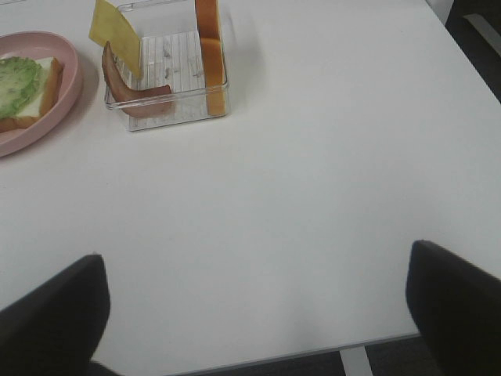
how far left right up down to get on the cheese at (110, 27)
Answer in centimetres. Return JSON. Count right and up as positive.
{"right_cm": -15.7, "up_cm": 6.8}
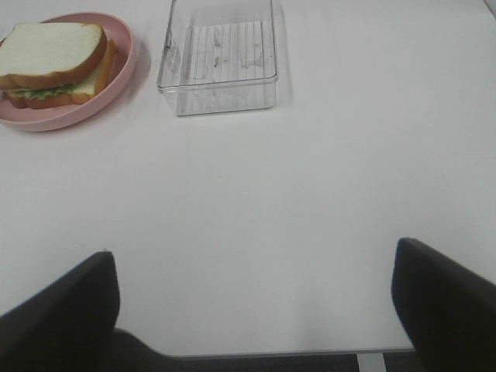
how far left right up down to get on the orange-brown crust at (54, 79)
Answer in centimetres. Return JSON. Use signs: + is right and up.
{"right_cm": -21.6, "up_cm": 1.1}
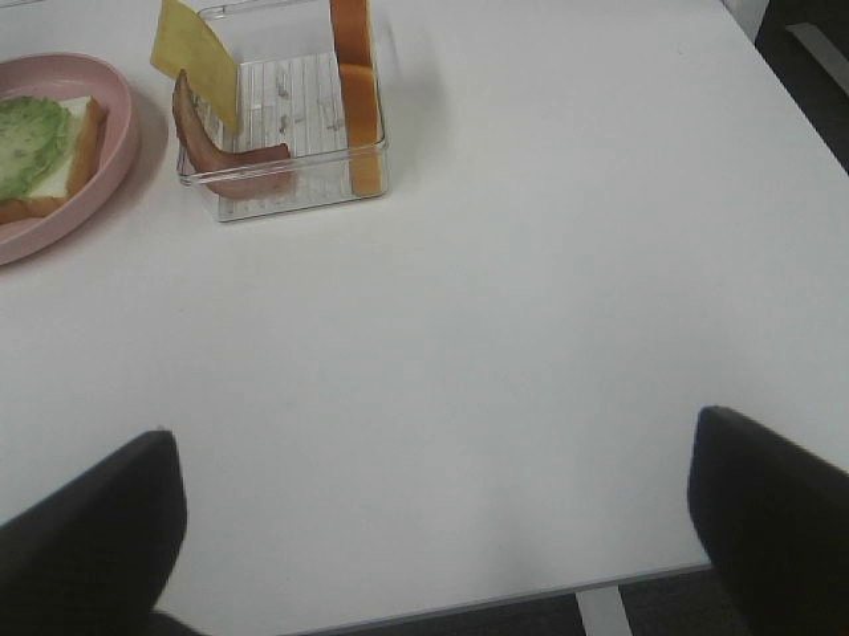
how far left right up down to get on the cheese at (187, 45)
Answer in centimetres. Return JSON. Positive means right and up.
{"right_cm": -15.7, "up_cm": 6.8}
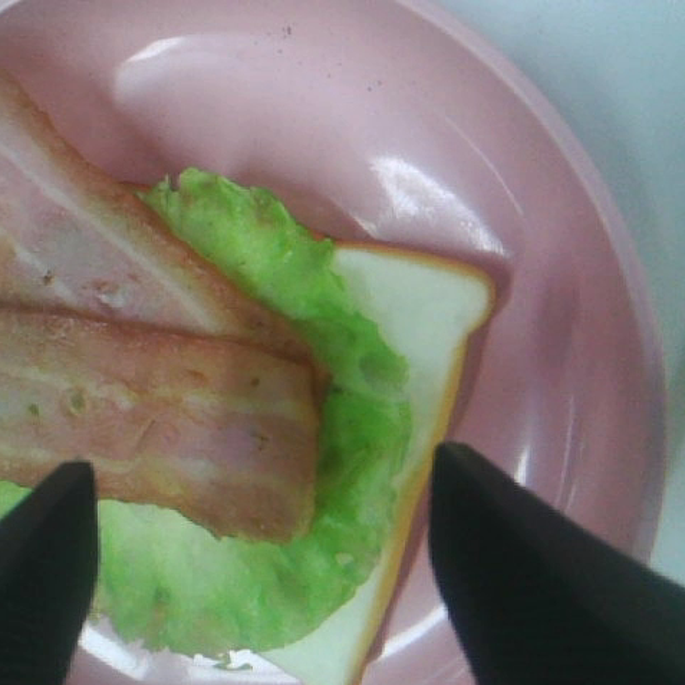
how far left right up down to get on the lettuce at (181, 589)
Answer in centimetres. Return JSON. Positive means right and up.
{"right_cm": -1.6, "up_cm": -5.2}
